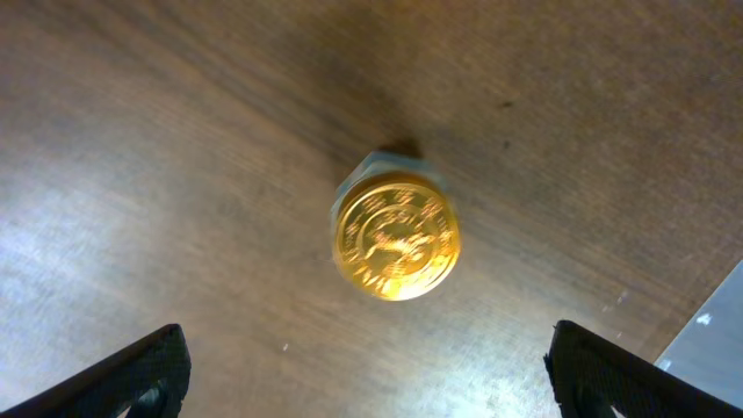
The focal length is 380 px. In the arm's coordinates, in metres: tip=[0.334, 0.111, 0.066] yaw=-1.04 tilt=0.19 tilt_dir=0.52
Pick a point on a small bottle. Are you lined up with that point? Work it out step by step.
Small bottle: pixel (392, 218)
Where the gripper would land: (371, 298)
Gap right in the picture ≈ 0.006 m
Gap up in the picture ≈ 0.026 m
Picture right, in the arm's axes = (cos(yaw), sin(yaw)) = (cos(-1.04), sin(-1.04)) = (0.506, -0.862)
Picture up, in the arm's axes = (-sin(yaw), cos(yaw)) = (0.862, 0.506)
Move = gap right × picture right + gap up × picture up = 0.006 × (0.506, -0.862) + 0.026 × (0.862, 0.506) = (0.025, 0.008) m
Goal = tip + move = (0.334, 0.111) + (0.025, 0.008) = (0.359, 0.119) m
Distance to move = √(0.025² + 0.008²) = 0.026 m
Lined up (within 0.02 m)? 0.026 ≥ 0.02, so no
